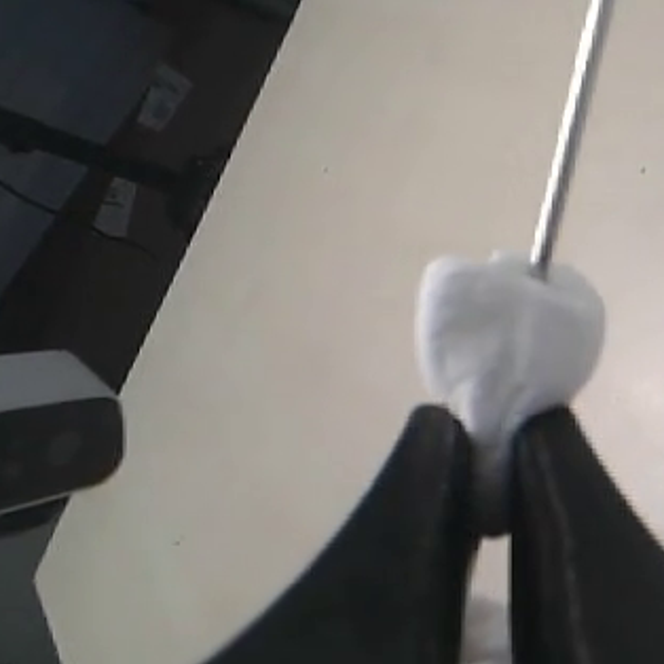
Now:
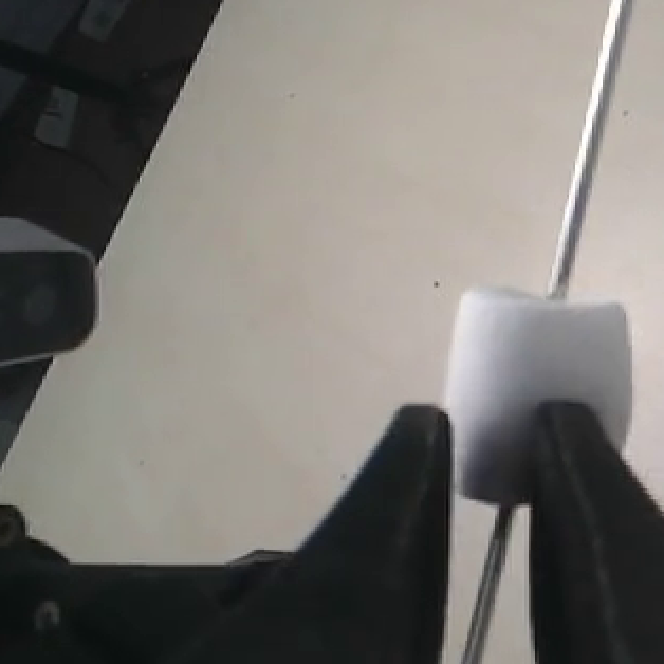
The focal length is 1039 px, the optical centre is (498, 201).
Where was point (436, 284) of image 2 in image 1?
hidden
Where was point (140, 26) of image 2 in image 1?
[196, 115]
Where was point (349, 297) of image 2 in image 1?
[379, 366]
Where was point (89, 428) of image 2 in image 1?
[130, 507]
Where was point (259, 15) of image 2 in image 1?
[297, 95]
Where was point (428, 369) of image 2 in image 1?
hidden
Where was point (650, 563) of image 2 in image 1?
on the gripper
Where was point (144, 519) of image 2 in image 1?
[180, 599]
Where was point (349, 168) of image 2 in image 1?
[380, 238]
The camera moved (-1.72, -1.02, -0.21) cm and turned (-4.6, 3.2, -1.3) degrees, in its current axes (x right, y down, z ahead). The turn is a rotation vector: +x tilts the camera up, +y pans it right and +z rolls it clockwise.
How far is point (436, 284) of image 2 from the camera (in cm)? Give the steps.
Match in image 1: hidden, so can't triangulate
Depth ≈ 52.2 cm
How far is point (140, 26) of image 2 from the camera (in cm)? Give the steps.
Match in image 1: (196, 115)
Lens distortion: small
With the camera's turn undone = (196, 115) rotated by (4.6, -3.2, 1.3) degrees = (132, 20)
Shift in x = 132 - 140 = -8 px, too small to triangulate
Depth ≈ 174.9 cm
